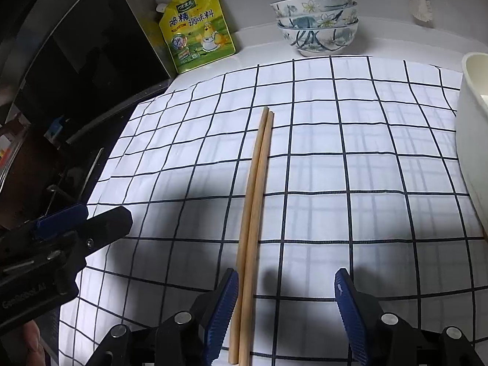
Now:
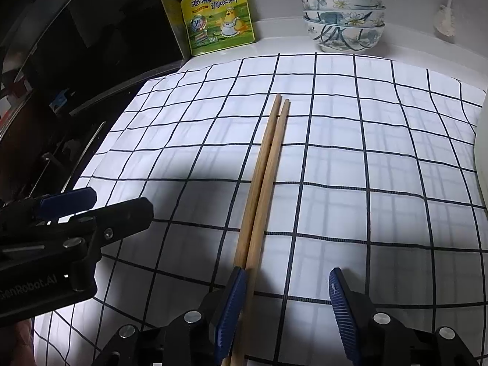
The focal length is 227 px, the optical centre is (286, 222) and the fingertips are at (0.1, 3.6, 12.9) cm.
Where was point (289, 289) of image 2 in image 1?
[281, 291]
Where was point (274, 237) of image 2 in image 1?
[267, 245]
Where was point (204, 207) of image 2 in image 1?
[202, 223]
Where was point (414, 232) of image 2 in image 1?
[395, 227]
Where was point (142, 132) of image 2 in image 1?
[139, 156]
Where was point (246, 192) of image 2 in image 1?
[239, 206]
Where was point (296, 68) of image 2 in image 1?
[276, 78]
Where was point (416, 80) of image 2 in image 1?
[394, 72]
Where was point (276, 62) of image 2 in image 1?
[256, 74]
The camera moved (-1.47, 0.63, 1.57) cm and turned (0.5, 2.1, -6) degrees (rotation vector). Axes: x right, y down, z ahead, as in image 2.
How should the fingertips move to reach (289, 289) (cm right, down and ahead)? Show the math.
In image 1: (281, 291)
Lens distortion: small
Corrected for the turn = (281, 291) rotated by (-0.5, -2.1, 6) degrees = (265, 292)
Shift in x = 265 - 289 = -24 px
Pixels from centre = 265 - 286 = -21 px
Depth = (focal length * move right - pixels from centre * move ahead) / shift = (227 * (-1.47) - (-21) * 1.57) / (-24) = (-333.69 - (-32.97)) / (-24) = -300.72 / (-24) = 12.5 cm
Right of the camera = (x - centre x) * depth / focal length = (289 - 286) * 12.5 / 227 = 0.2 cm
Down from the camera = (y - centre y) * depth / focal length = (289 - 222) * 12.5 / 227 = 3.7 cm
Offset = (right, down, depth) - fingertips = (0.2, 3.7, 12.5) - (0.1, 3.6, 12.9) = (0.1, 0.1, -0.4) cm
Between the fingers? yes
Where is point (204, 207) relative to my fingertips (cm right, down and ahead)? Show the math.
In image 1: (202, 223)
Lens distortion: too large to triangulate
Depth by eye: about 15.8 cm
Right of the camera: about -6.0 cm
Down from the camera: about -1.1 cm
Offset = (right, down, depth) - fingertips = (-6.0, -1.1, 15.8) - (0.1, 3.6, 12.9) = (-6.1, -4.7, 2.9) cm
Between the fingers? no
